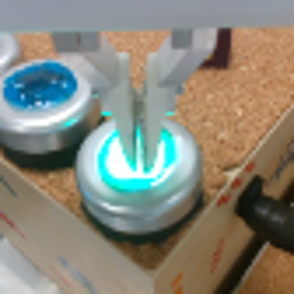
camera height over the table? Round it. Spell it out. seven inches
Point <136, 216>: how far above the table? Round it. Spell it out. one inch
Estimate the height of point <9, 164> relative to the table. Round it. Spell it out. zero inches
